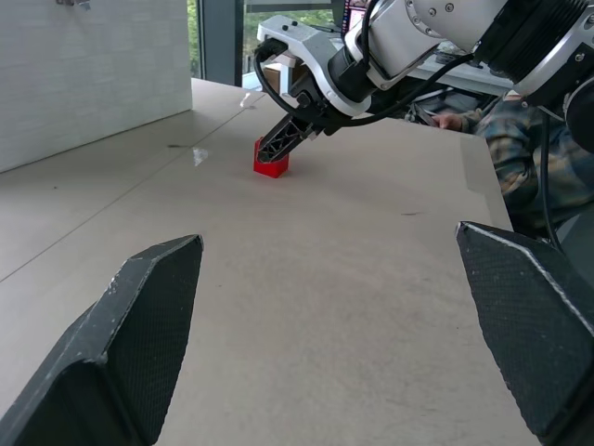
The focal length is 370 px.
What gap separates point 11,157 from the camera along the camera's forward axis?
0.34 m

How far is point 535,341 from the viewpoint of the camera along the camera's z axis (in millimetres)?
69

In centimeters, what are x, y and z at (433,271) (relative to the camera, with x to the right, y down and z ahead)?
(11.6, 4.0, 30.9)

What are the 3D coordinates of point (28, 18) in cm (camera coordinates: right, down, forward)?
(-23.9, -18.4, 32.1)

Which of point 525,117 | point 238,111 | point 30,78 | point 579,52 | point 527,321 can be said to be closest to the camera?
point 527,321

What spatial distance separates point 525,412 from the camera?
0.07 metres

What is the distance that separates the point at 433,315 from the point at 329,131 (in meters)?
0.20

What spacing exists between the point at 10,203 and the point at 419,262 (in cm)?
38.9

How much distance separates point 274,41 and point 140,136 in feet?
0.86

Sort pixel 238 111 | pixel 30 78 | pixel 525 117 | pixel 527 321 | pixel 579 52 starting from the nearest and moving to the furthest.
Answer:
pixel 527 321
pixel 579 52
pixel 30 78
pixel 238 111
pixel 525 117

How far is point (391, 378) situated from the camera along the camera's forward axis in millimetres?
226

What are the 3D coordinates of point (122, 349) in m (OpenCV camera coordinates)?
(-0.029, 0.021, 0.061)

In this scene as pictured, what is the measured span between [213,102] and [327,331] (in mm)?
496

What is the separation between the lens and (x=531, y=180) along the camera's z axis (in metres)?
0.72

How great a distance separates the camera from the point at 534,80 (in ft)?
0.85

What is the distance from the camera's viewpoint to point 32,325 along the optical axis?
23.8 cm

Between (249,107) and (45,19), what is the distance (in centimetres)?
32.4

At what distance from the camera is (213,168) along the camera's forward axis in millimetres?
438

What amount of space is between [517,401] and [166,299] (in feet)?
0.25

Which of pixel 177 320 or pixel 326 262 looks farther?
pixel 326 262

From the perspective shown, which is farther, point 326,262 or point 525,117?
point 525,117

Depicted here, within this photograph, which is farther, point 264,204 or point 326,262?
point 264,204

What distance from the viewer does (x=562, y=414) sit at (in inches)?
2.43
